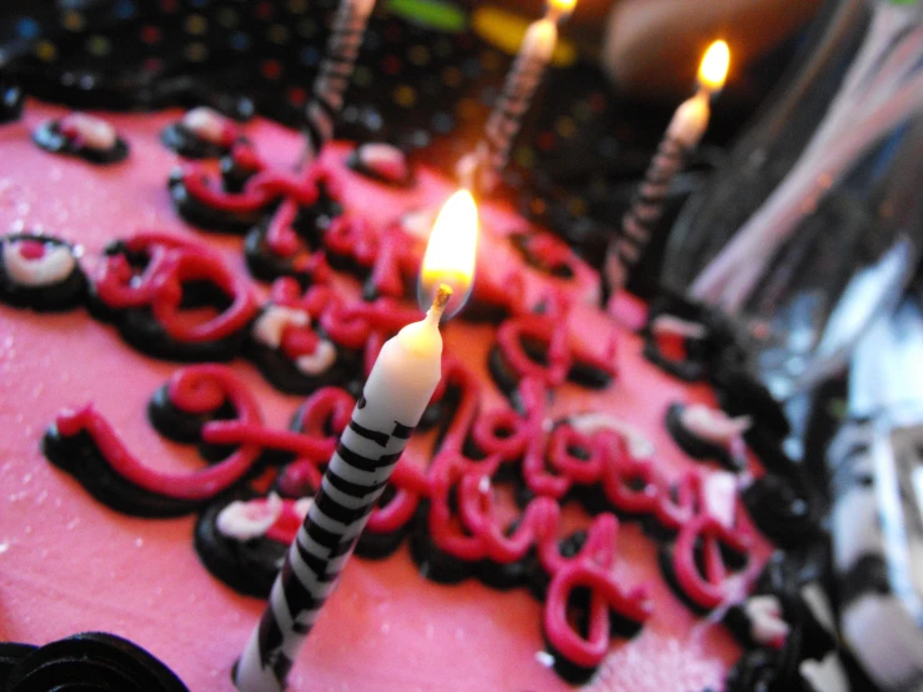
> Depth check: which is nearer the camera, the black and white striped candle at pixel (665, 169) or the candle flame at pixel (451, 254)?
candle flame
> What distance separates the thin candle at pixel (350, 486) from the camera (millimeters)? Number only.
171
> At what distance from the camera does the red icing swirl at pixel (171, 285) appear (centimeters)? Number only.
22.9
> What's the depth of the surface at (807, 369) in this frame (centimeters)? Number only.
31.9
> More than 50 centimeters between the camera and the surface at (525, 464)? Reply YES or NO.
NO
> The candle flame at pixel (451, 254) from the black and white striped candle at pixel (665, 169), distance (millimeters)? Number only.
125
